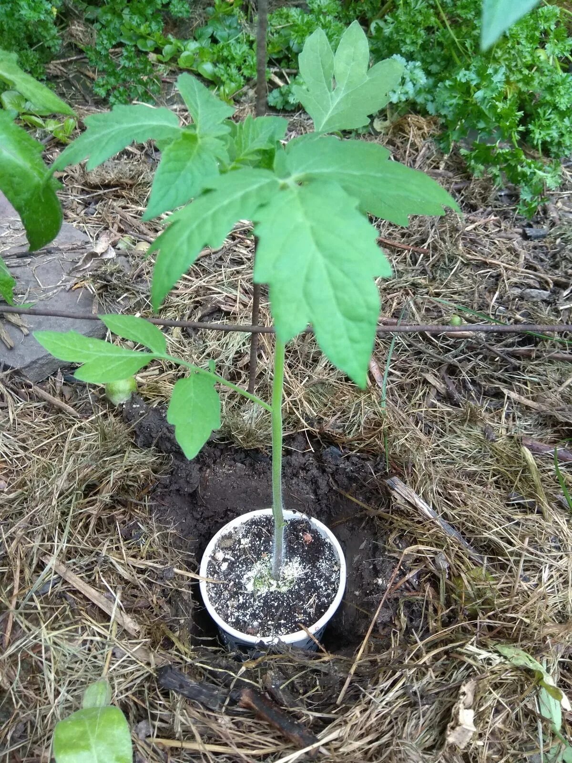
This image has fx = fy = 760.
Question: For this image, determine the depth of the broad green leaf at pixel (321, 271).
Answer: The camera is 12.0 in from the broad green leaf at pixel (321, 271).

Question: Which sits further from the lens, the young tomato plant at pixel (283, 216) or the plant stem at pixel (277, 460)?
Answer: The farther one is the plant stem.

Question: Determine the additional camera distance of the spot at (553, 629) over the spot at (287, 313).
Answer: 6.0 in, approximately.

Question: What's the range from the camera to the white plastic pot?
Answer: 18.7 in from the camera.

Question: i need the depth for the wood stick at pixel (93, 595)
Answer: It's about 18.6 in away.

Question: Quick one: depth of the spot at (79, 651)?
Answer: Around 17.6 in.

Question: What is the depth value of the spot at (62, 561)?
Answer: The spot at (62, 561) sits about 19.0 in away.

